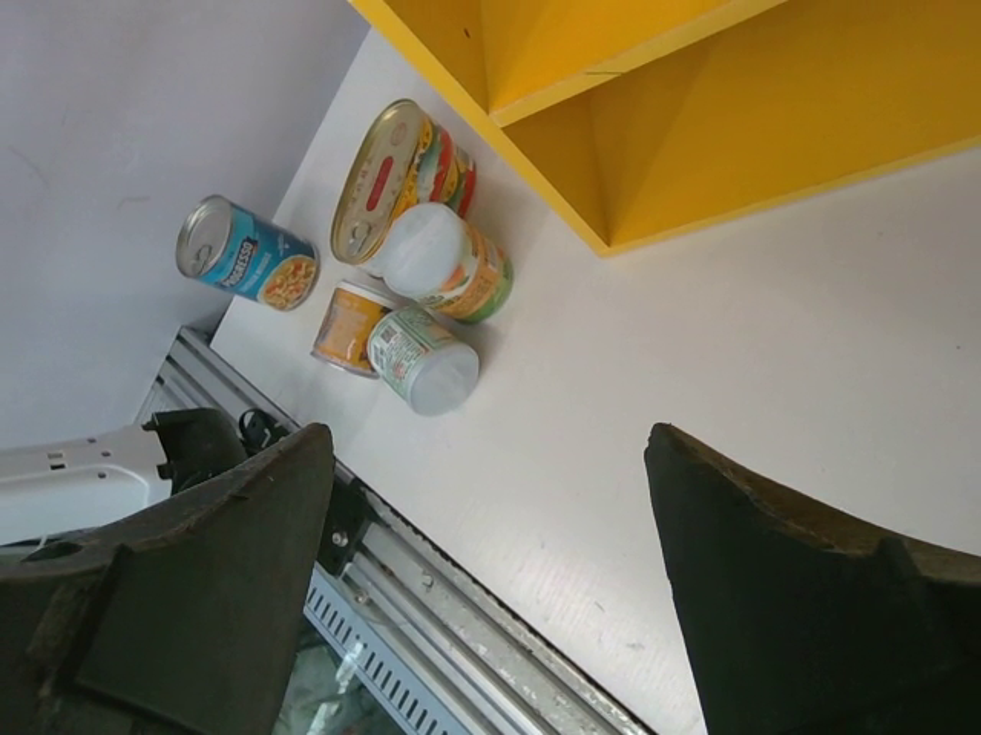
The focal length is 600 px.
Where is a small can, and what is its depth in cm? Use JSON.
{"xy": [233, 251], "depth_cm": 56.6}
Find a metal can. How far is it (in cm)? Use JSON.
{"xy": [410, 161], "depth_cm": 48.7}
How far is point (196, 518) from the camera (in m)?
0.09
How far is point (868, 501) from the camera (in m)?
0.35
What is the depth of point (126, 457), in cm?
42.8
